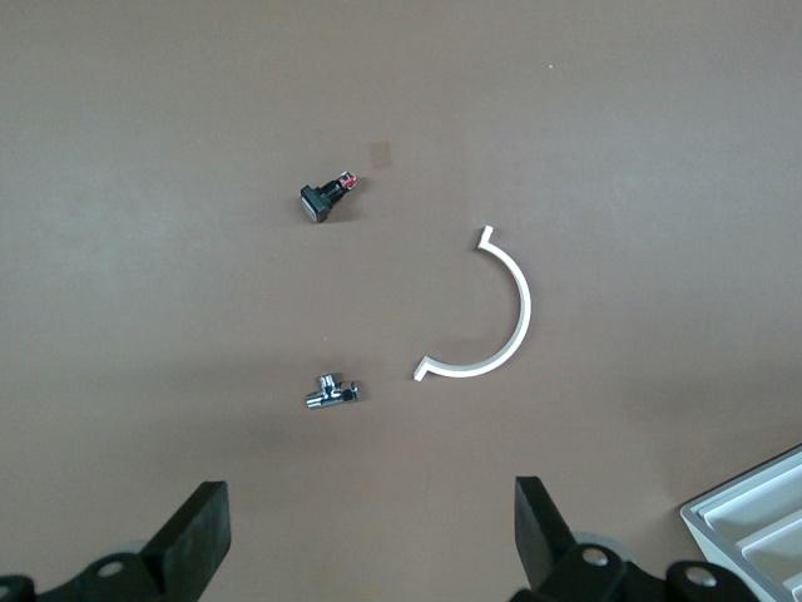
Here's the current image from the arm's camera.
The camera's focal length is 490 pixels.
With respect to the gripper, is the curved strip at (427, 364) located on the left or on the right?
right
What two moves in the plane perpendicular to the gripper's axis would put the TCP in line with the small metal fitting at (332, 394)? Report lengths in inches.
3.0 left, then 3.0 down
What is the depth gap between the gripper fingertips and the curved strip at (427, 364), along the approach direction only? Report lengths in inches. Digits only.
15.3
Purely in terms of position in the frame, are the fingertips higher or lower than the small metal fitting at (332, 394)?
lower
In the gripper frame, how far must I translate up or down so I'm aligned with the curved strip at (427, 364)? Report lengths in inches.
1.5 down
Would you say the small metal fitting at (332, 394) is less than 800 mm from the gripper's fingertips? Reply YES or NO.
YES
